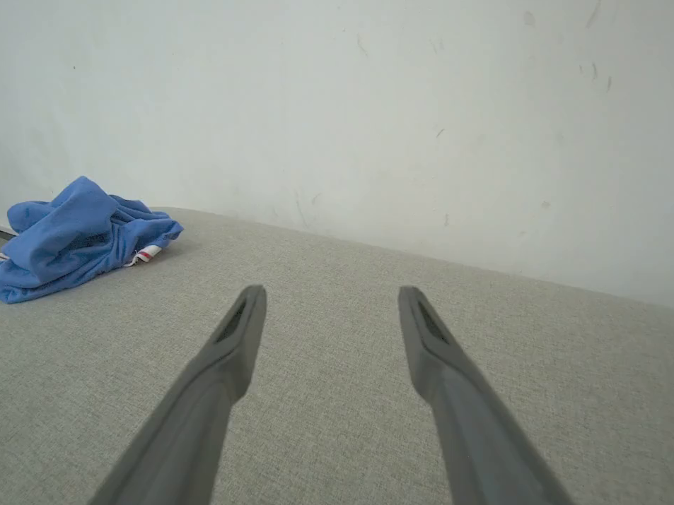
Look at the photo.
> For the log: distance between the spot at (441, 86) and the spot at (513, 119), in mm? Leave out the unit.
99
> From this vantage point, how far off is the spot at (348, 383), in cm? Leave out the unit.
23.9
